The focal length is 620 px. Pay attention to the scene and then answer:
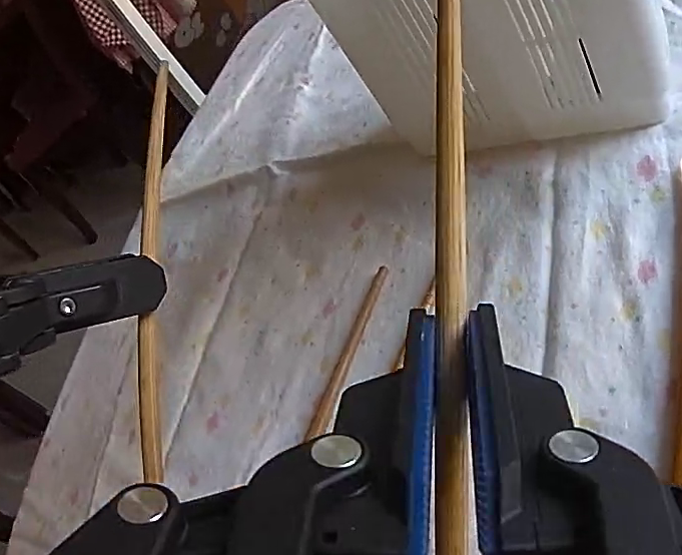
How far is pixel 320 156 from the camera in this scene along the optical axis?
356 millimetres

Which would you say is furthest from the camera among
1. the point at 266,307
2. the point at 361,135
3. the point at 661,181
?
the point at 361,135

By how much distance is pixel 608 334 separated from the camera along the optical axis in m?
0.204

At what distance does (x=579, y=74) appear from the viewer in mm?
229

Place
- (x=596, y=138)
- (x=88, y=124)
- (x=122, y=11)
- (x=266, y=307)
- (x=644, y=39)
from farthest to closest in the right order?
1. (x=88, y=124)
2. (x=122, y=11)
3. (x=266, y=307)
4. (x=596, y=138)
5. (x=644, y=39)

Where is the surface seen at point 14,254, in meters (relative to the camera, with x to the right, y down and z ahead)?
(-1.489, -0.048, 2.527)

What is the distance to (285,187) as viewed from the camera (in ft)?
1.190

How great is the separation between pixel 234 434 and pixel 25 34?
2157 mm

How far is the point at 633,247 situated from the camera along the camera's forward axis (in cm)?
21.6

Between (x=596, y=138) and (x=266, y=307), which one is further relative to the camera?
(x=266, y=307)

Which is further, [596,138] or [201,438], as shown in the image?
[201,438]

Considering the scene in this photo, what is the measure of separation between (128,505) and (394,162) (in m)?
0.267

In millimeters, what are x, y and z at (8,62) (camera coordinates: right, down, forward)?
(-1220, -699, 1883)

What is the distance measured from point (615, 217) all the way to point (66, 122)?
74.82 inches

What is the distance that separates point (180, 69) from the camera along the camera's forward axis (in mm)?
1198

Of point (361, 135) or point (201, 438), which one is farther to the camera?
point (361, 135)

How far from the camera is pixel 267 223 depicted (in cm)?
35.1

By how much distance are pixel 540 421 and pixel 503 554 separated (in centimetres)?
2.5

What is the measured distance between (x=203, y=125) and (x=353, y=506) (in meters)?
0.437

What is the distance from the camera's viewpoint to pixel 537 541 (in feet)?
0.231

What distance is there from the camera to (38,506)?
1.060 ft

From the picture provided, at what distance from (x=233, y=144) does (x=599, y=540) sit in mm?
404

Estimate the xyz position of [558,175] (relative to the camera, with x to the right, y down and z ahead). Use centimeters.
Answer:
(9.3, -4.3, 25.1)
